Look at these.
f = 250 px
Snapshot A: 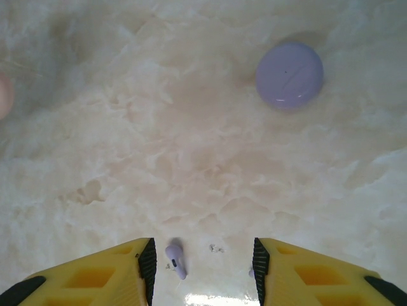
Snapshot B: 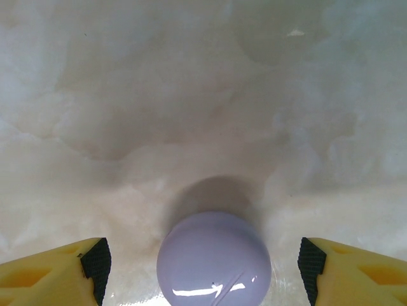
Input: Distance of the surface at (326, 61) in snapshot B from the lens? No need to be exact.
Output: around 11 centimetres
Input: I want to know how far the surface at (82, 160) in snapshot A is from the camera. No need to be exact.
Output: around 30 centimetres
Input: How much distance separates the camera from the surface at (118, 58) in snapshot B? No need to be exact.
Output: around 11 centimetres
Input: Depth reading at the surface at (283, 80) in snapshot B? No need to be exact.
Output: around 11 centimetres
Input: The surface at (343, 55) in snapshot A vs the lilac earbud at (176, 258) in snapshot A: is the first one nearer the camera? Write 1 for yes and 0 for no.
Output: 1
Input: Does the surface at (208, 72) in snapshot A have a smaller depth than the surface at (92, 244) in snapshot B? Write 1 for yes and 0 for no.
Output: 0
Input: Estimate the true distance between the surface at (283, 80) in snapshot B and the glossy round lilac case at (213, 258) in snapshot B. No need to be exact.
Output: around 8 centimetres
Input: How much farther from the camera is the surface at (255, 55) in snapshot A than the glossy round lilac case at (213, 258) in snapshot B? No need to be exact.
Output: 11 centimetres
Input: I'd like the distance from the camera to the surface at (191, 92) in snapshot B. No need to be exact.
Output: around 11 centimetres
